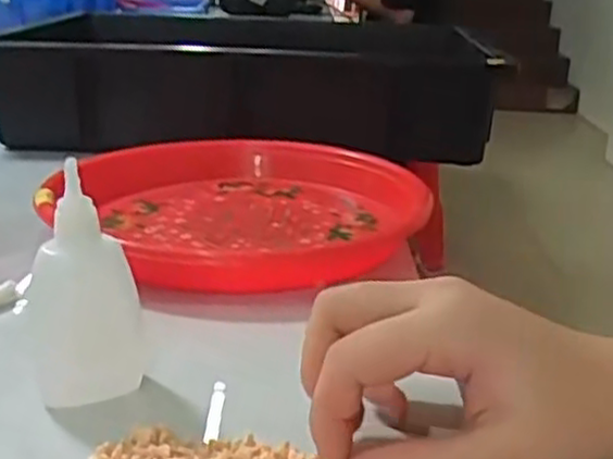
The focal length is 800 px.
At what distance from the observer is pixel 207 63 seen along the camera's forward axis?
2.011ft

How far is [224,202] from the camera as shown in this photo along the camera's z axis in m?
0.547

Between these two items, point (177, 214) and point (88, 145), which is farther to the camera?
point (88, 145)

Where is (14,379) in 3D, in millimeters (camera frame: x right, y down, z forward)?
(-111, 57, 310)

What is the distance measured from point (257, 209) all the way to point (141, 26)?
0.414 m

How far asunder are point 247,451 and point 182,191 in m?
0.306

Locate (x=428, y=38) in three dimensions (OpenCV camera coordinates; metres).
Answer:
(0.137, -0.213, 0.892)

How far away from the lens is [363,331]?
0.875 feet

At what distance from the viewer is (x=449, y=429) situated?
1.013 feet

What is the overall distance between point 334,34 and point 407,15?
0.992 metres

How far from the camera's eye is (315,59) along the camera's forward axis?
628 mm

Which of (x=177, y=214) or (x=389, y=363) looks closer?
(x=389, y=363)

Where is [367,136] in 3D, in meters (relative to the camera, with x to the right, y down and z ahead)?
(0.051, -0.077, 0.664)

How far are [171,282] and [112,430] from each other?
112mm

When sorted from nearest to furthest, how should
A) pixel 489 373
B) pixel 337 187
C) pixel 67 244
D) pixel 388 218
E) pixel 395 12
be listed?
pixel 489 373 → pixel 67 244 → pixel 388 218 → pixel 337 187 → pixel 395 12

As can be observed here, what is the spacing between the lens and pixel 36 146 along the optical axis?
2.159 ft

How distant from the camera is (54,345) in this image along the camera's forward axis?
313mm

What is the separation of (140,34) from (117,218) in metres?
0.413

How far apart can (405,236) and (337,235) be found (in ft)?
0.148

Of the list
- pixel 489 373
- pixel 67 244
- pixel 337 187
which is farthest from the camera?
pixel 337 187

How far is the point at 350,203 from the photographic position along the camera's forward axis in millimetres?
555

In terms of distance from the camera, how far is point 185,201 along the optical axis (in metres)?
0.545

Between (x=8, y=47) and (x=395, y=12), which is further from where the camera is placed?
(x=395, y=12)
